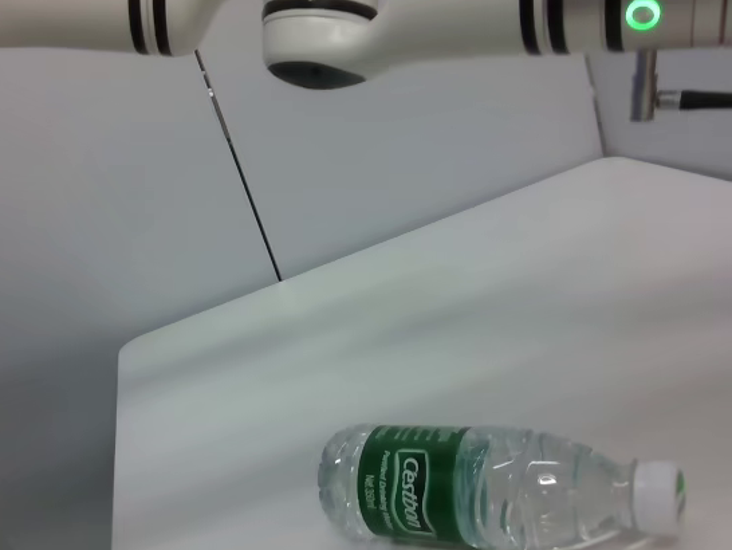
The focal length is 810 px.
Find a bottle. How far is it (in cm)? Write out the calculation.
Position in the image: (485, 488)
Edges: (320, 479), (684, 502)
Size in pixels = √((684 − 320)² + (502 − 479)²) = 365 px
Real size ≈ 17.7 cm
Distance = focal length × real size / size in pixels = 810 × 17.7 / 365 = 39.3 cm
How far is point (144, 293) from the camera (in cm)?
89.1
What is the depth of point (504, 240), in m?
0.804
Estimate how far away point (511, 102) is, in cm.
90.2
